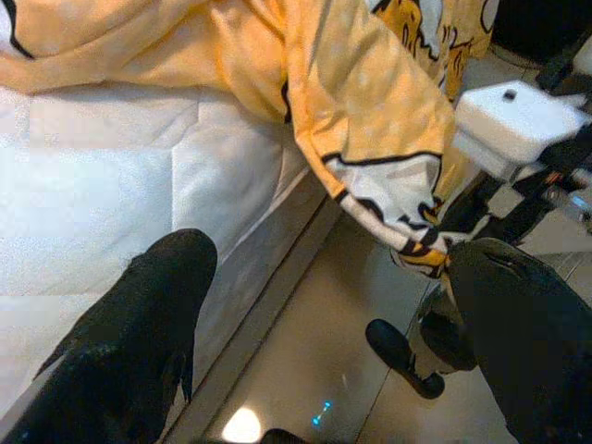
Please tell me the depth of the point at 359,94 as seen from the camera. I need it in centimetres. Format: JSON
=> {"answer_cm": 31.2}
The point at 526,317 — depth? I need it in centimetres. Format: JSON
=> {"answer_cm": 7.2}
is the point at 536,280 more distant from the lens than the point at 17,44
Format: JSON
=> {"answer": false}
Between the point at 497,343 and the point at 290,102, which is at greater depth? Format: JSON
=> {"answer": "point at 290,102"}
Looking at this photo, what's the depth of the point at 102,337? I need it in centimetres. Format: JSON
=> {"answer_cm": 5.9}
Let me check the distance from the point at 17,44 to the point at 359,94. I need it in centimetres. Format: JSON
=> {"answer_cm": 23.5}
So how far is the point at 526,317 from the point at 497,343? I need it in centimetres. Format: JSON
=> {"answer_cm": 1.2}
